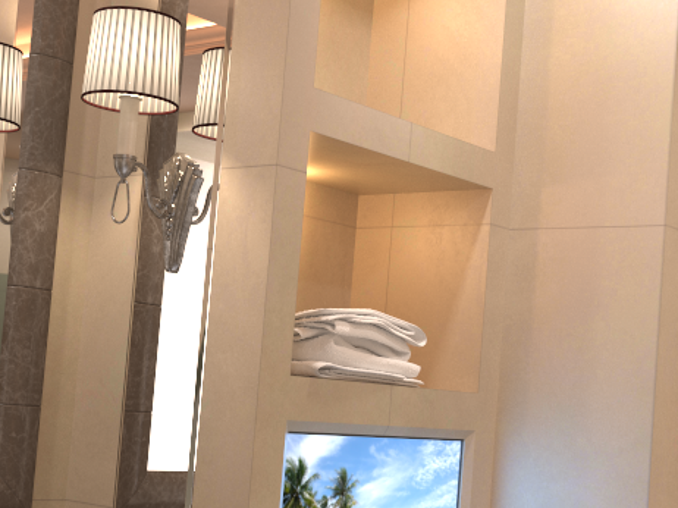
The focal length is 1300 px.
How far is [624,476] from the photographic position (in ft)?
8.58

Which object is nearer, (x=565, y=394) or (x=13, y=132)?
(x=13, y=132)

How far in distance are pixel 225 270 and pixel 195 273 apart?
0.23 ft

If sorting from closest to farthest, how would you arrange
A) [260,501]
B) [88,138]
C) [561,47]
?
[260,501] < [88,138] < [561,47]

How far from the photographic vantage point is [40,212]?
2463mm

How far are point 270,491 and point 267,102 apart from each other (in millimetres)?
690

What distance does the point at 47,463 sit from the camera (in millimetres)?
2515

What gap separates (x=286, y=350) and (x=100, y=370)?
0.43 meters

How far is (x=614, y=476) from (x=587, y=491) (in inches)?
2.7

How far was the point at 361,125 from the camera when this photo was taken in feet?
8.14

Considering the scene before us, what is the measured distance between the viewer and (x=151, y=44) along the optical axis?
230 cm

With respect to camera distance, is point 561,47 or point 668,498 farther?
point 561,47

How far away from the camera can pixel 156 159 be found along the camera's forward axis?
2498 mm

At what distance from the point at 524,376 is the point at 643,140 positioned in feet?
1.83

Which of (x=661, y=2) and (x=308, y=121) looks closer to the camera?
(x=308, y=121)

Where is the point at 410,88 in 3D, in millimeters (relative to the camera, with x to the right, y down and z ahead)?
(164, -379, 3011)

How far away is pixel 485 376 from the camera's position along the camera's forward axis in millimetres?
2796

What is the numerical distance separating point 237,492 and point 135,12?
86cm

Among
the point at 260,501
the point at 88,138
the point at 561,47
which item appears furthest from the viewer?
the point at 561,47

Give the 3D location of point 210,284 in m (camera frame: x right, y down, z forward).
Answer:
(-0.23, 0.06, 2.36)

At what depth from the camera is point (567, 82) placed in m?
2.83

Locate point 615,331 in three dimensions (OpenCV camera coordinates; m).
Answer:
(0.57, 0.16, 2.67)

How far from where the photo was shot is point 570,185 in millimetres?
2791
